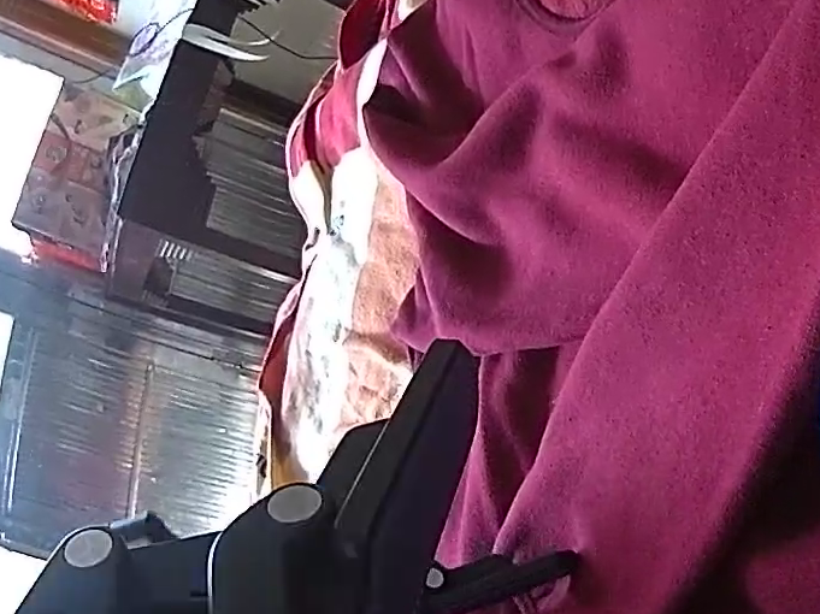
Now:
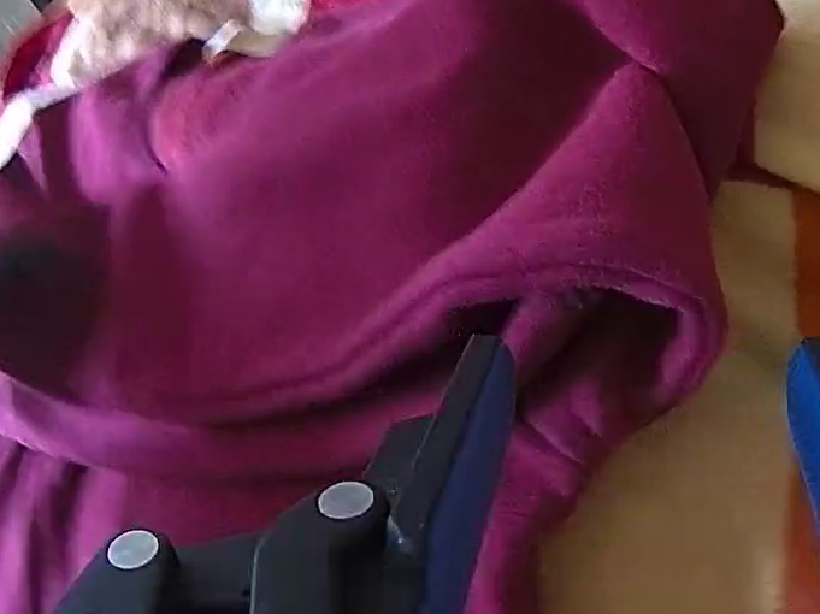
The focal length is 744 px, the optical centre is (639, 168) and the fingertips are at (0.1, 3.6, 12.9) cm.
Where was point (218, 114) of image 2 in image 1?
out of view
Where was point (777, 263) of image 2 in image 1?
out of view
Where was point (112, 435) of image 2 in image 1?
[581, 302]
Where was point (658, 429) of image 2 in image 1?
out of view
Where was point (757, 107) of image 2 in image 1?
out of view
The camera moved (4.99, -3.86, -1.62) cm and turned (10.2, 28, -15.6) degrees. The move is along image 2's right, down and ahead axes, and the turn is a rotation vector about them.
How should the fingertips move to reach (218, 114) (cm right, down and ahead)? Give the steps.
Same point in image 1: out of view, so can't triangulate
Depth by eye ≈ 26.9 cm
Right of the camera ≈ -17.2 cm
Down from the camera ≈ -2.2 cm
Offset = (right, down, depth) − fingertips = (-17.2, -2.2, 26.9) − (0.1, 3.6, 12.9) = (-17.3, -5.8, 14.0) cm
If I closed now, would that point be between the fingertips? no
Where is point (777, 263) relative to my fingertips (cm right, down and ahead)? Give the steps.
Same point in image 1: out of view, so can't triangulate
Depth by eye ≈ 20.2 cm
Right of the camera = (x − centre x) × depth / focal length = (777 − 639) × 20.2 / 744 = 3.7 cm
Down from the camera = (y − centre y) × depth / focal length = (263 − 168) × 20.2 / 744 = 2.6 cm
Offset = (right, down, depth) − fingertips = (3.7, 2.6, 20.2) − (0.1, 3.6, 12.9) = (3.6, -1.0, 7.3) cm
If I closed now, would that point be between the fingertips? no
